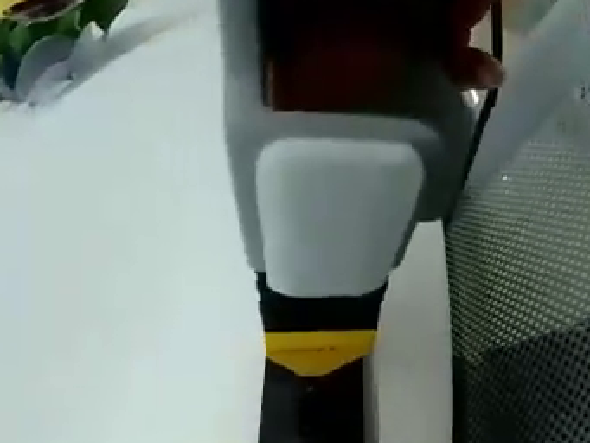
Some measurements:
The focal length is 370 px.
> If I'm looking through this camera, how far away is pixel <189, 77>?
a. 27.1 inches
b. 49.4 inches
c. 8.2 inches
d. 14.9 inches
d
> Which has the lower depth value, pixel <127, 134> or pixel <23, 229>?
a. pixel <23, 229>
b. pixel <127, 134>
a
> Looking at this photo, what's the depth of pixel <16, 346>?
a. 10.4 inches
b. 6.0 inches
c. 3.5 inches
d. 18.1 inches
b
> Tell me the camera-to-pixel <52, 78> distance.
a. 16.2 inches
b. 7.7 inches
a
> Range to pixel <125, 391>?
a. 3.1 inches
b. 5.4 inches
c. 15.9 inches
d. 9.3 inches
b
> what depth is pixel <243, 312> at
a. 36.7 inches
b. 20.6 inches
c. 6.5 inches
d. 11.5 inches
c
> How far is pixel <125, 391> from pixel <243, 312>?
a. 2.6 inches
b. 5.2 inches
a
